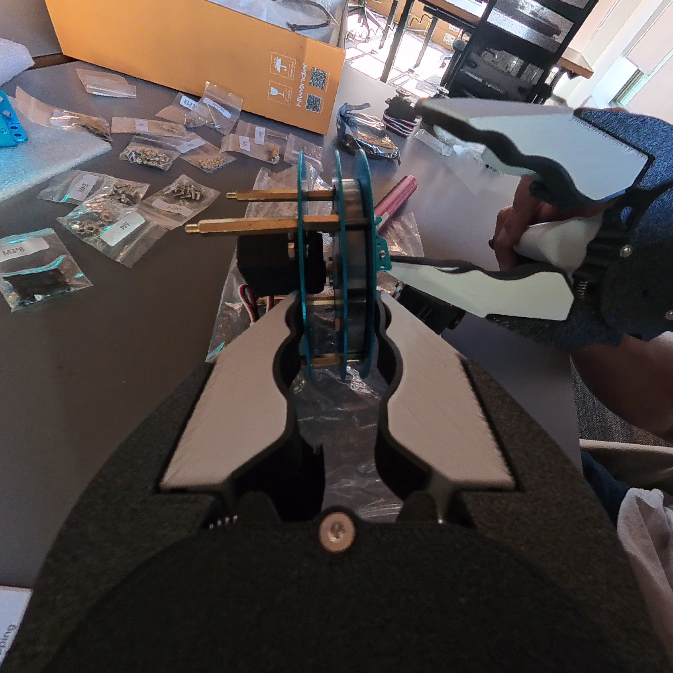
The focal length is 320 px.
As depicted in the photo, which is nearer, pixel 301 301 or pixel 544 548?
pixel 544 548

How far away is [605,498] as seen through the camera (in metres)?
0.383

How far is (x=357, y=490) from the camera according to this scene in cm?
17.9

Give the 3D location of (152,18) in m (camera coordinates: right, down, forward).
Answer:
(-0.180, -0.311, 0.303)

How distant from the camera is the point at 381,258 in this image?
152 millimetres

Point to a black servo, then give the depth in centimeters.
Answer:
[273, 260], 13.4 centimeters

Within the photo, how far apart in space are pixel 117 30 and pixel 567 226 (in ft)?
1.462

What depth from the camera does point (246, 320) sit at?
0.216m

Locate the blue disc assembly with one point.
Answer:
(333,269)

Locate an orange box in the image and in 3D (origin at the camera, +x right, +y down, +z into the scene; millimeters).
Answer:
[191,28], at (-144, -305, 308)

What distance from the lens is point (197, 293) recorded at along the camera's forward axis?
21.9cm

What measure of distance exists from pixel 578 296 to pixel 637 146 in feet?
0.219

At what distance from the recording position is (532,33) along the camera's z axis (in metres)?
1.516

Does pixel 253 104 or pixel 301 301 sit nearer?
pixel 301 301

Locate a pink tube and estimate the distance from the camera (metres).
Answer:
(395, 198), 0.327 metres

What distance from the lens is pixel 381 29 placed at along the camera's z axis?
3612 mm

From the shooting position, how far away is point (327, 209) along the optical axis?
30.6 centimetres

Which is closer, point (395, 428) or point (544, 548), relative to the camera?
point (544, 548)

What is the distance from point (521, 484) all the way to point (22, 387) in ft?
0.710

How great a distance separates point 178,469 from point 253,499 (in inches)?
0.70

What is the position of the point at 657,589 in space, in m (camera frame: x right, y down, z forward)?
(0.278, 0.218, 0.283)

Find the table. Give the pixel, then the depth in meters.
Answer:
(62, 356), 0.175 meters
